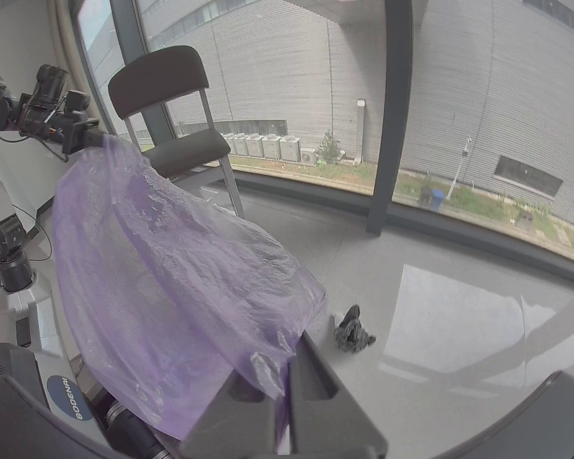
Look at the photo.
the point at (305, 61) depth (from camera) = 62.4 cm.
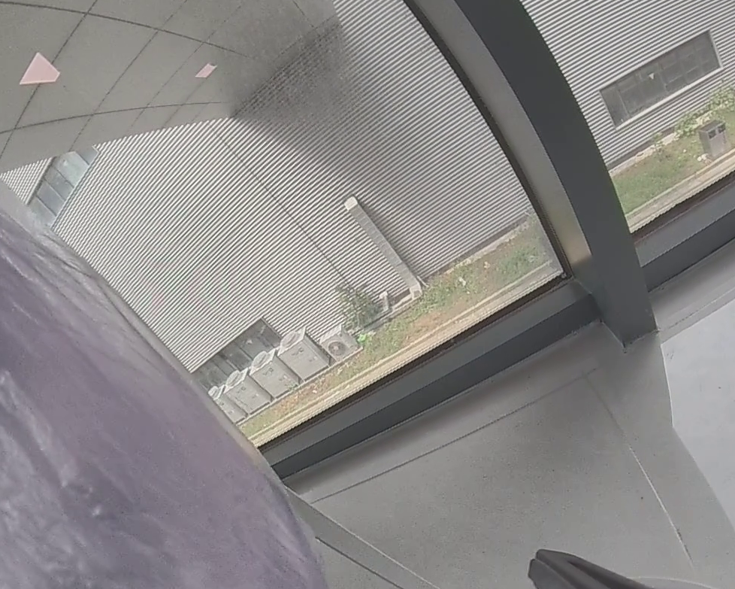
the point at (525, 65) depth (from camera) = 40.0 cm.
